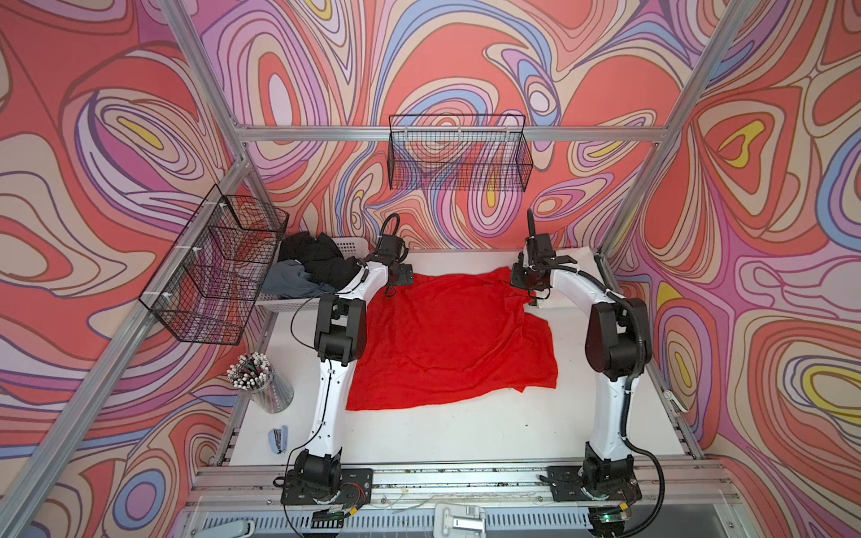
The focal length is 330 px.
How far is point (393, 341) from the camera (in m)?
0.992
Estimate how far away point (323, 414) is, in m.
0.655
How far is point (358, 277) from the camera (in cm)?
75.4
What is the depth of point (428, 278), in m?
1.142
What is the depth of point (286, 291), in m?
1.019
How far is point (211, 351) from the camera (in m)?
0.837
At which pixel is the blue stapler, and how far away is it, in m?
(279, 438), 0.799 m
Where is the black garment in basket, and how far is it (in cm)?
(323, 258), 107.9 cm
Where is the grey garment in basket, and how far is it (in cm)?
(284, 279), 101.3 cm
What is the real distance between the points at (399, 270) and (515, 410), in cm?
52.5
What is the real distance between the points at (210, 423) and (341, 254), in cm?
60.7
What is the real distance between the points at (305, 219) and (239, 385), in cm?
64.1
